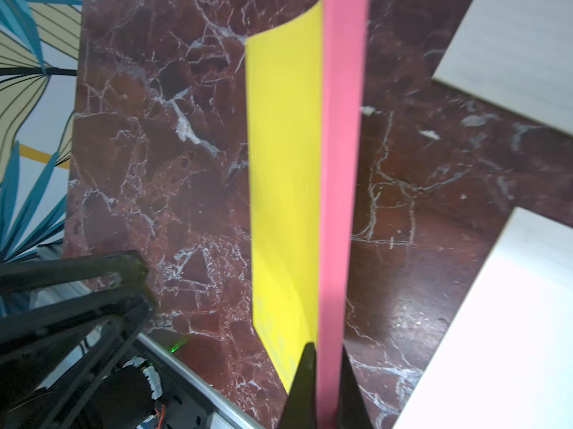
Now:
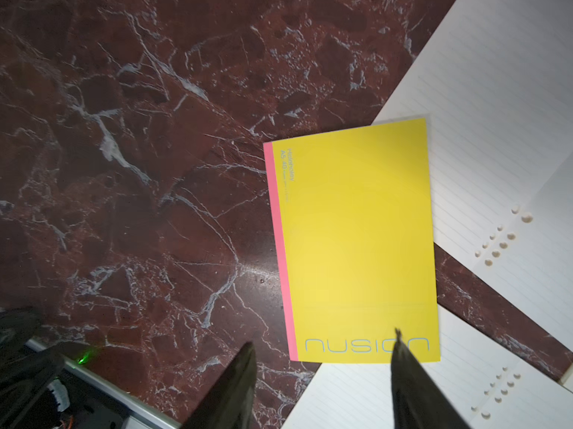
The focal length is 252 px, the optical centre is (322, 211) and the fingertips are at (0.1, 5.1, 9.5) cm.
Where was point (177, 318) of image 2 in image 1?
[252, 300]
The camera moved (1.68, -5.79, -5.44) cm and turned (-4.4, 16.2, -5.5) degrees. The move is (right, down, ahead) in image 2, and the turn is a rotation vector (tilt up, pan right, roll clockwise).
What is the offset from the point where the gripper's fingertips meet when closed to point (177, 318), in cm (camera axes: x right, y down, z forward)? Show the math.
Same point in image 1: (252, 300)
Lens distortion: small
Corrected for the turn = (252, 300) rotated by (4.4, -16.2, 5.5) degrees = (161, 278)
Shift in y = 278 - 318 = -40 px
Pixels from centre = 278 - 211 = 67 px
Depth = (focal length × move down - pixels from centre × move ahead) / shift = (252 × (-5.79) - 67 × (-5.44)) / (-40) = (-1459.08 - (-364.48)) / (-40) = -1094.6 / (-40) = 27.4 cm
Right of the camera ≈ -15.7 cm
Down from the camera ≈ 10.9 cm
From the fingertips = (right, down, depth) - fingertips = (-15.7, 10.9, 27.4) - (0.1, 5.1, 9.5) = (-15.8, 5.8, 17.9) cm
Is that point where the fingertips would close? no
